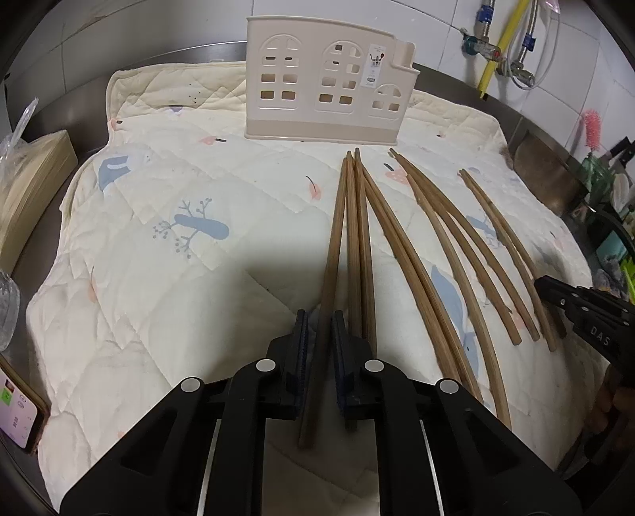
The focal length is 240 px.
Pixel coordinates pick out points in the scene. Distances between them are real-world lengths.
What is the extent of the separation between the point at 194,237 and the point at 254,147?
0.131 metres

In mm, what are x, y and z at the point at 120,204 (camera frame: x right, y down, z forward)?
(-174, -46, 158)

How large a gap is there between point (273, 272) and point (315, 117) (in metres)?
0.185

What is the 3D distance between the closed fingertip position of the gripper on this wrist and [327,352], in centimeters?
2.0

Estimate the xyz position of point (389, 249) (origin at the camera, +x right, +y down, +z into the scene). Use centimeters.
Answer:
(4.9, -0.5, 16.7)

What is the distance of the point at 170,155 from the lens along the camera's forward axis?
20.5 centimetres

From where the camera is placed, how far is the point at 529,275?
6.86 inches

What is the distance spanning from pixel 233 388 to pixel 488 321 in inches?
6.35

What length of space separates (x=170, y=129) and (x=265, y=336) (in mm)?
275

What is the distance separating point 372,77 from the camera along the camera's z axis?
0.662ft

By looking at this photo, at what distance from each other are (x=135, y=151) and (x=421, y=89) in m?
0.438

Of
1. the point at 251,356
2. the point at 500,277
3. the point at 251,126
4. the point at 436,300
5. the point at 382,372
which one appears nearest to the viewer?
the point at 382,372

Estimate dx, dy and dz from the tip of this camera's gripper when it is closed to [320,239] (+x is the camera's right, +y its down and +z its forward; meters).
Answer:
(0.000, -0.047, 0.034)

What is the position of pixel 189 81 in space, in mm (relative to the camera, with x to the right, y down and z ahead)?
(-166, -223, 219)

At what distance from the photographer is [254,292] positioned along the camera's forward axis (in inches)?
5.24

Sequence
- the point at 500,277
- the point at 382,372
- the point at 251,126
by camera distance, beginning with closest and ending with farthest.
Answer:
the point at 382,372, the point at 500,277, the point at 251,126

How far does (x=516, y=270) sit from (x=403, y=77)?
0.233 metres

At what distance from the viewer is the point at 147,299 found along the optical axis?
0.117 metres

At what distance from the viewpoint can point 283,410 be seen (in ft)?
0.207

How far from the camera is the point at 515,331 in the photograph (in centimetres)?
12.9

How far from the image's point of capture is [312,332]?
12.5 cm

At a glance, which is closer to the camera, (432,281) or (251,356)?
(251,356)

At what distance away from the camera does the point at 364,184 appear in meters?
0.207

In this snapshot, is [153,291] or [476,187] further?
[476,187]

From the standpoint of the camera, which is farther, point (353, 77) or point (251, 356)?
point (353, 77)

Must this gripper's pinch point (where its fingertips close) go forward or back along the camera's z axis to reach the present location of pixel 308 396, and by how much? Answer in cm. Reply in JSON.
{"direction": "back", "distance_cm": 2.8}

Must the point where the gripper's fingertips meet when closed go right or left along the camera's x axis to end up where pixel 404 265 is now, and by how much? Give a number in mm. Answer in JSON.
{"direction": "right", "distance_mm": 56}
